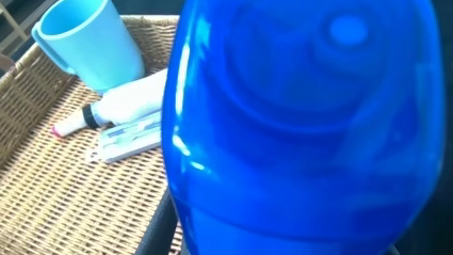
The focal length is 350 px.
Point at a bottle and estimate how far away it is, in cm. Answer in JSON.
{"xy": [132, 100], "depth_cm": 34.7}
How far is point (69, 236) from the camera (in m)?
0.32
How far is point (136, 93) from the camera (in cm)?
34.7
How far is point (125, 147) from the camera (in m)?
0.34
